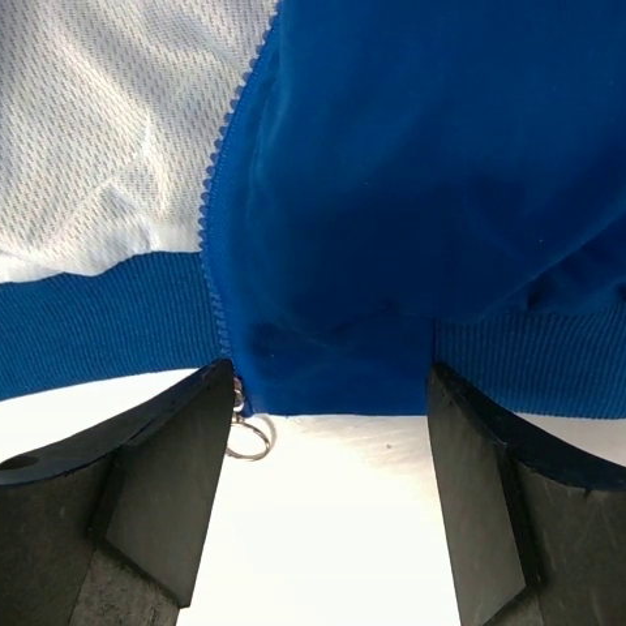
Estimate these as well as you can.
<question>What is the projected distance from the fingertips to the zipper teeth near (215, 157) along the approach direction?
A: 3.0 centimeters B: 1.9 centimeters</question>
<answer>A</answer>
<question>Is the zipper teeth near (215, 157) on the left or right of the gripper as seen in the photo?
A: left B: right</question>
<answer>A</answer>
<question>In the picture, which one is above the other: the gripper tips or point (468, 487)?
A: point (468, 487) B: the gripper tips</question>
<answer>B</answer>
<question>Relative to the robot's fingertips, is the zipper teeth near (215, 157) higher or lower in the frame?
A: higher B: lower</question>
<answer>A</answer>
